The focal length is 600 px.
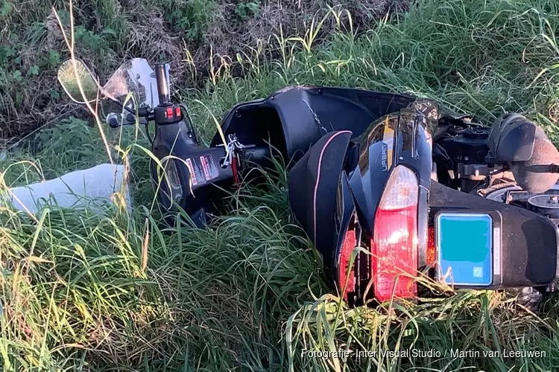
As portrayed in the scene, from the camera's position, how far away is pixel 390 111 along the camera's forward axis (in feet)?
9.37

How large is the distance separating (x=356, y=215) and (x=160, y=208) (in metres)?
1.16

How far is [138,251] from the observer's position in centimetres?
237

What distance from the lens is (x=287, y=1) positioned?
5332 mm

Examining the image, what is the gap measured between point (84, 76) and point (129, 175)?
557mm

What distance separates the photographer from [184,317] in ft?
7.22

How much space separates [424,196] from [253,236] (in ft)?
2.87

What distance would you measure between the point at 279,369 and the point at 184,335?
37cm

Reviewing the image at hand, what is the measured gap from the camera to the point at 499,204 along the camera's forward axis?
1.81 m

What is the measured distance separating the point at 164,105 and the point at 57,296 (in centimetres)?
97

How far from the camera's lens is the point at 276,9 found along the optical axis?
5.28 metres

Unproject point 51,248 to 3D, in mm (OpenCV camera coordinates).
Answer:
(-877, 239, 2318)

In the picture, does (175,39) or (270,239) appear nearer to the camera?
(270,239)

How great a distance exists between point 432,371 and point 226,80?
3111mm

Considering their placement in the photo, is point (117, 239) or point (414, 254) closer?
point (414, 254)

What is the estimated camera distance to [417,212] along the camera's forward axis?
5.86ft

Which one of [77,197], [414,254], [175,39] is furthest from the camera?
[175,39]

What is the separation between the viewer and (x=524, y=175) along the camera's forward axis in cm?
204

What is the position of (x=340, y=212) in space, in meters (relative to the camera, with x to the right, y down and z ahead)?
(0.20, 0.08, 1.94)

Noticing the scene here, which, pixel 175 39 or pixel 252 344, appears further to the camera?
pixel 175 39

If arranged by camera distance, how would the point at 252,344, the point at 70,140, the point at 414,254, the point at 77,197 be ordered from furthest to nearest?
the point at 70,140 > the point at 77,197 > the point at 252,344 > the point at 414,254

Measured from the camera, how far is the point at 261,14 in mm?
5250

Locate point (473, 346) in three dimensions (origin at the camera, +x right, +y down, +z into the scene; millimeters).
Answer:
(642, 531, 1995)
